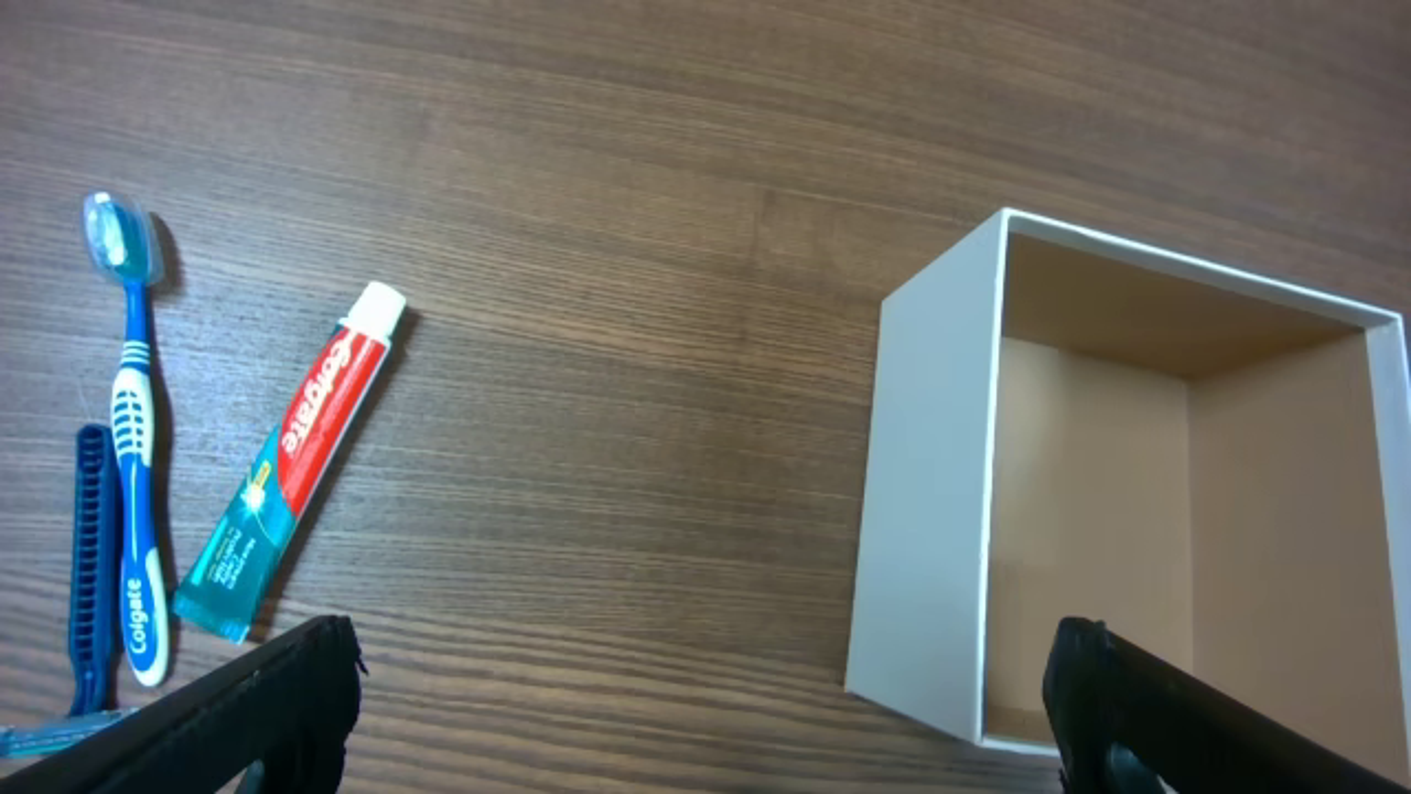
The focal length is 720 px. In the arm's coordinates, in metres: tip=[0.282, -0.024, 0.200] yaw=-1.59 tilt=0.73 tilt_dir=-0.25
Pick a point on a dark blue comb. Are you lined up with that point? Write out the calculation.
Dark blue comb: pixel (91, 561)
Going straight down, the gripper lands at: (600, 603)
Gap right in the image ≈ -0.184 m
Gap up in the image ≈ 0.013 m
Image right, in the arm's axes = (cos(yaw), sin(yaw)) = (cos(-1.59), sin(-1.59)) = (-0.019, -1.000)
Image up, in the arm's axes = (-sin(yaw), cos(yaw)) = (1.000, -0.019)
Move = gap right × image right + gap up × image up = -0.184 × (-0.019, -1.000) + 0.013 × (1.000, -0.019) = (0.016, 0.184) m
Goal = tip + move = (0.282, -0.024) + (0.016, 0.184) = (0.298, 0.160) m
Length of the move = √(0.016² + 0.184²) = 0.185 m
Lined up (within 0.02 m)? 0.185 ≥ 0.02, so no
